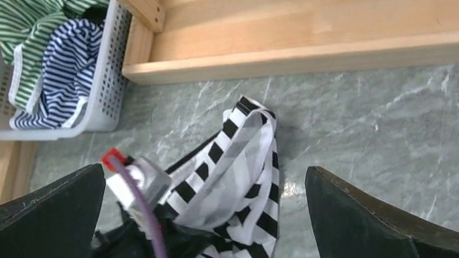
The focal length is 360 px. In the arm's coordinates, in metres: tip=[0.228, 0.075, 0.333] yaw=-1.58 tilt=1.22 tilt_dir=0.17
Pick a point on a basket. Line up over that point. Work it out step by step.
Basket: pixel (102, 109)
Where the gripper would land: (333, 217)
Gap right in the picture: about -0.315 m
Gap up in the picture: about 0.166 m
Picture right, in the arm's axes = (cos(yaw), sin(yaw)) = (cos(-1.58), sin(-1.58)) = (-0.009, -1.000)
Picture up, in the arm's axes = (-sin(yaw), cos(yaw)) = (1.000, -0.009)
Move = gap right * picture right + gap up * picture up = -0.315 * (-0.009, -1.000) + 0.166 * (1.000, -0.009) = (0.169, 0.314) m
Goal = tip + move = (0.228, 0.075) + (0.169, 0.314) = (0.397, 0.389) m
Distance to move = sqrt(0.169^2 + 0.314^2) = 0.357 m
Lined up to begin with (within 0.02 m)? 0.357 >= 0.02, so no
